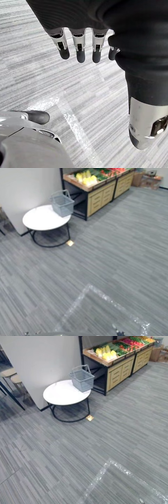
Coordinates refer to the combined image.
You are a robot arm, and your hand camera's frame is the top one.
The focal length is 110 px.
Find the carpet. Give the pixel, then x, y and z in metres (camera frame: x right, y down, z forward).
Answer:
(21, 69), at (-0.295, -0.067, 0.531)

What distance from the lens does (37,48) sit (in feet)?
1.867

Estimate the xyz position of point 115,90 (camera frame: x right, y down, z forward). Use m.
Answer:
(0.206, 0.040, 0.680)

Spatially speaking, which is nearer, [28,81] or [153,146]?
[28,81]

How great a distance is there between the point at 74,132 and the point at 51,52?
44.3 centimetres

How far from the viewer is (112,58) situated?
17.2cm

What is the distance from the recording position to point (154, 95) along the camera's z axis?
64 mm

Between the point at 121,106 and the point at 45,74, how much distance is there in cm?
49.7

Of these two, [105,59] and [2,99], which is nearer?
[2,99]

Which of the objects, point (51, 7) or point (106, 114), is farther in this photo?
point (106, 114)

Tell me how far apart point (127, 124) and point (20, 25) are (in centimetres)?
82.7

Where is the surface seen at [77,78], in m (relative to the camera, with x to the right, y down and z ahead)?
(-0.038, -0.033, 0.610)

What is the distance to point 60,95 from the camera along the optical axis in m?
0.565

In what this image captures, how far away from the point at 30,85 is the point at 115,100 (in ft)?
1.624

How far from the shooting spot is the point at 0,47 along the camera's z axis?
523 millimetres

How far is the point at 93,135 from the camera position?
1.923 ft

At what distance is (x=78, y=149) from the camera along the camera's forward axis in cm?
55.1

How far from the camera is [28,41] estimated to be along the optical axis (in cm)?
56.3
